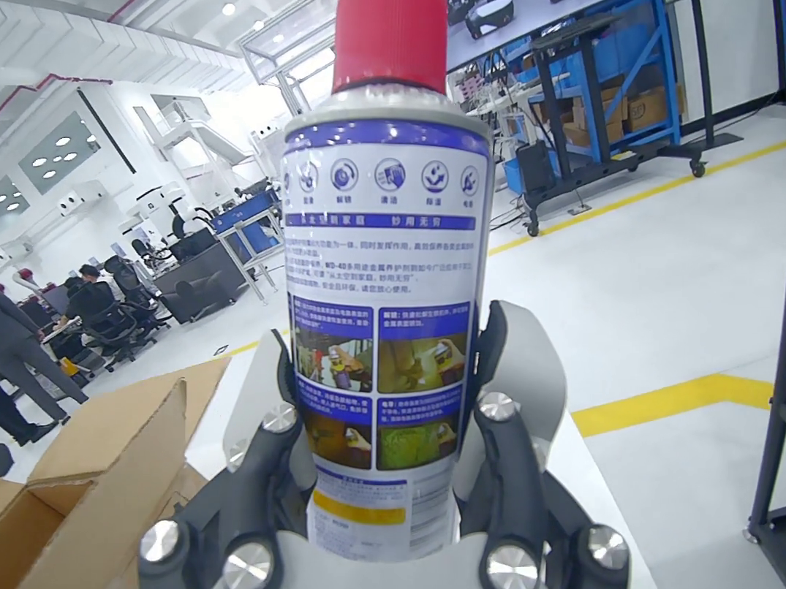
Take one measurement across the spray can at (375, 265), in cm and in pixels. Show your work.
Real size ≈ 5.5 cm
Edges: (286, 268), (485, 262)
Size in the image = √((485 − 286)² + (268 − 262)²) = 199 px
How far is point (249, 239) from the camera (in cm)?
387.7
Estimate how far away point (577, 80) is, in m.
2.215
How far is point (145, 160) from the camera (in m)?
4.550
